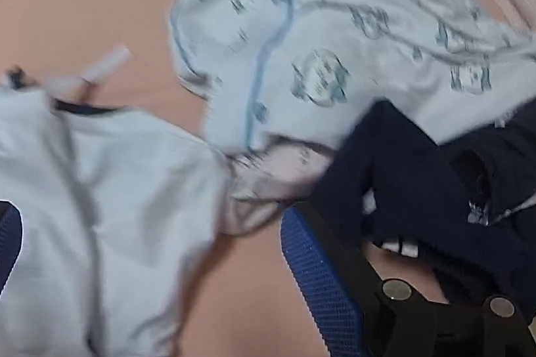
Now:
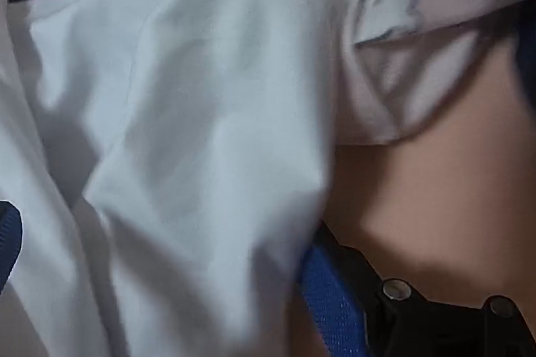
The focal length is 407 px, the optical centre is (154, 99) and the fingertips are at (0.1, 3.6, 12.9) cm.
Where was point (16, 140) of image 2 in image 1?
[72, 200]
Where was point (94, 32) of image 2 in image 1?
[116, 154]
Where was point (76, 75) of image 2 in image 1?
[100, 170]
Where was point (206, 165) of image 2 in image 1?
[168, 226]
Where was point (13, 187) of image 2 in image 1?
[61, 218]
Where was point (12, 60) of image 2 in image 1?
[65, 150]
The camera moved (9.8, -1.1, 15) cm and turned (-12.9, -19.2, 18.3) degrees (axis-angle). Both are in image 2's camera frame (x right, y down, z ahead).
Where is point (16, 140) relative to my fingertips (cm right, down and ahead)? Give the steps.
In image 1: (72, 200)
Lens distortion: small
With the camera's turn undone = (72, 200) rotated by (12.9, 19.2, -18.3) degrees = (229, 105)
Disparity in x = 229 - 16 = 213 px
Pixels from centre = 229 - 154 = 75 px
Depth = (focal length * move right - pixels from centre * move ahead) / disparity = (407 * 9.8 - 75 * 15) / 213 = (3988.6 - 1125) / 213 = 2863.6 / 213 = 13.4 cm
Right of the camera ~ -4.8 cm
Down from the camera ~ 1.4 cm
From the fingertips = (right, down, depth) - fingertips = (-4.8, 1.4, 13.4) - (0.1, 3.6, 12.9) = (-4.9, -2.2, 0.5) cm
If I closed now, would that point be between the fingertips? no
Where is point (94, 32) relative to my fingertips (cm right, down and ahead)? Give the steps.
In image 1: (116, 154)
Lens distortion: small
With the camera's turn undone = (116, 154) rotated by (12.9, 19.2, -18.3) degrees = (257, 50)
Disparity in x = 257 - 94 = 163 px
Pixels from centre = 257 - 154 = 103 px
Depth = (focal length * move right - pixels from centre * move ahead) / disparity = (407 * 9.8 - 103 * 15) / 163 = (3988.6 - 1545) / 163 = 2443.6 / 163 = 15.0 cm
Right of the camera = (x - centre x) * depth / focal length = (94 - 154) * 15.0 / 407 = -2.2 cm
Down from the camera = (y - centre y) * depth / focal length = (32 - 99) * 15.0 / 407 = -2.5 cm
From the fingertips = (right, down, depth) - fingertips = (-2.2, -2.5, 15.0) - (0.1, 3.6, 12.9) = (-2.3, -6.1, 2.1) cm
If I closed now, would that point be between the fingertips? no
